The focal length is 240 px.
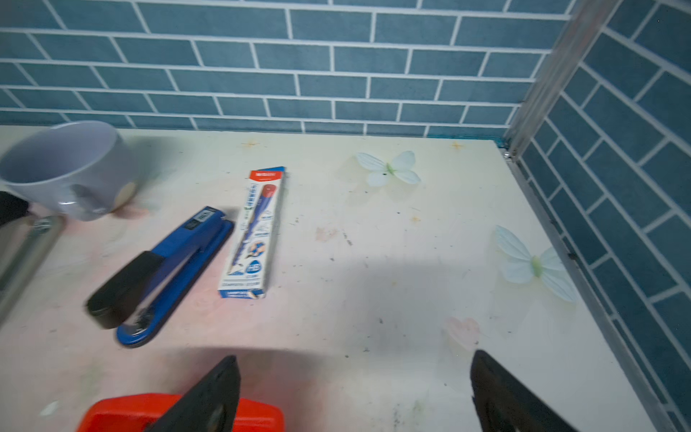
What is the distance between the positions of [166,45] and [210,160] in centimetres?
17.5

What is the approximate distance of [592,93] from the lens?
35.0cm

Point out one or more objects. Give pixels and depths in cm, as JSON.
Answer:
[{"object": "pencil box", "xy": [253, 231], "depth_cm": 30.7}, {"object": "blue stapler", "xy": [168, 269], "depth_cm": 25.2}]

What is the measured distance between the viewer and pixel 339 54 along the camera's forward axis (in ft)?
1.273

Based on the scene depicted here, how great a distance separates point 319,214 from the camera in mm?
348

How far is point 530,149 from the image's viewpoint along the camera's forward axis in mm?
465

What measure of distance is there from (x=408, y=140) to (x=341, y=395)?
393 mm

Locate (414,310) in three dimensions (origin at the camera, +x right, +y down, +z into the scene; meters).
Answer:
(0.072, 0.091, 0.274)

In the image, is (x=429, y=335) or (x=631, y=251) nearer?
(x=429, y=335)

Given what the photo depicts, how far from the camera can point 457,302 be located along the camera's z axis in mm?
281

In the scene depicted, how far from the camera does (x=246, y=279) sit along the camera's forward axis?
270 millimetres

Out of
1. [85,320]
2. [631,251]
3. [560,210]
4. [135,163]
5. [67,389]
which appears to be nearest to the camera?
[67,389]

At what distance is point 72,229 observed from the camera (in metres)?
0.320

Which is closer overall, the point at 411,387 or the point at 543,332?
the point at 411,387

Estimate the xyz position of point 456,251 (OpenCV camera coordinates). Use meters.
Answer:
(0.140, 0.034, 0.321)

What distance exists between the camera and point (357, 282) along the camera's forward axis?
290mm

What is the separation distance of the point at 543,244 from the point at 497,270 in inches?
3.43

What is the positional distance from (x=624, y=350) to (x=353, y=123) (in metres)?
0.500
